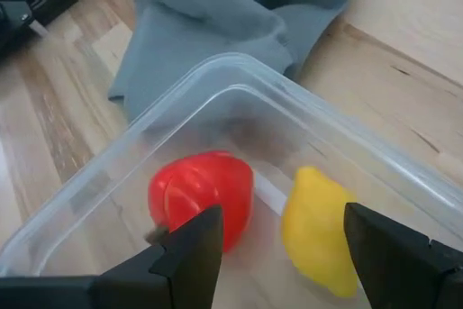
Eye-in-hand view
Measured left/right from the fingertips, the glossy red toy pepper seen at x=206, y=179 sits 4 centimetres left.
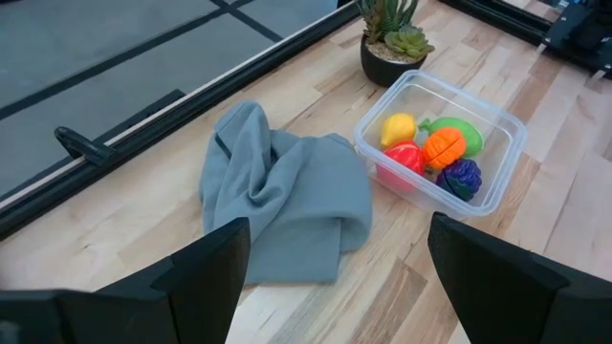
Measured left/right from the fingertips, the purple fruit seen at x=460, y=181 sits 16 centimetres right.
